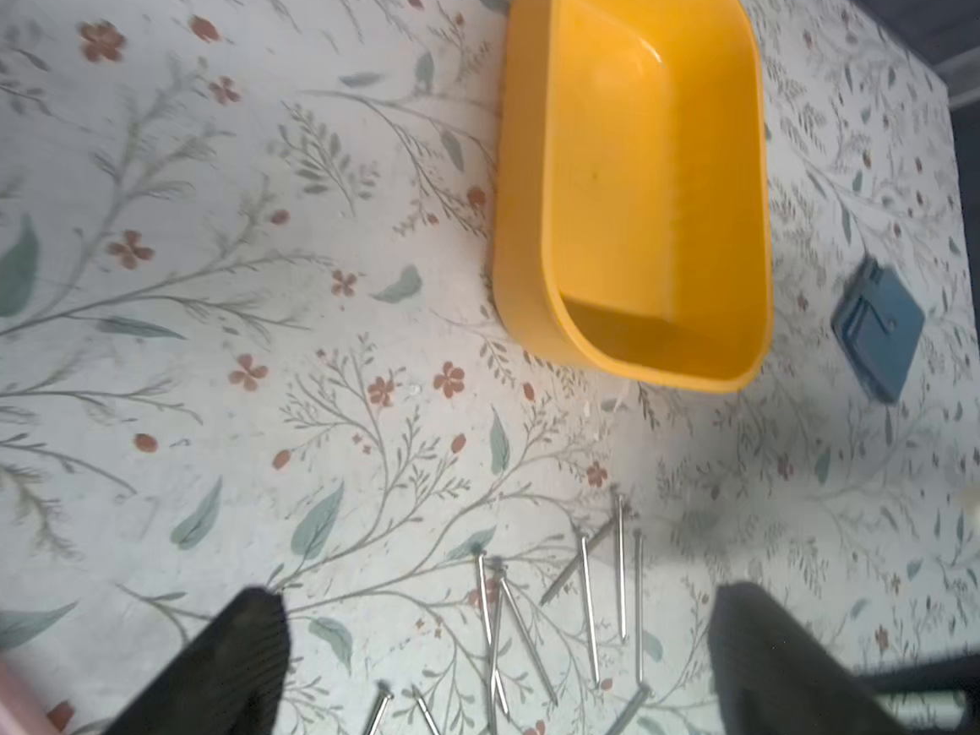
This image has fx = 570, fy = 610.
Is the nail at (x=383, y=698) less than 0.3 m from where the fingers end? Yes
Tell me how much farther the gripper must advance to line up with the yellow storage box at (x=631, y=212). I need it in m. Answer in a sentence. Projected onto the approach axis, the distance from the fingertips to the yellow storage box at (x=631, y=212) comes to 0.286 m.
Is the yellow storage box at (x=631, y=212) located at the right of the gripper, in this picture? Yes
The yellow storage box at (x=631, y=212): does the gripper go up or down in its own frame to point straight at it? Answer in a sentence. In the gripper's frame, pointing straight at the yellow storage box at (x=631, y=212) requires the gripper to move down.
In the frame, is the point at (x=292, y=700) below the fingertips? Yes.
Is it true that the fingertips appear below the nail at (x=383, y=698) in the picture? No.
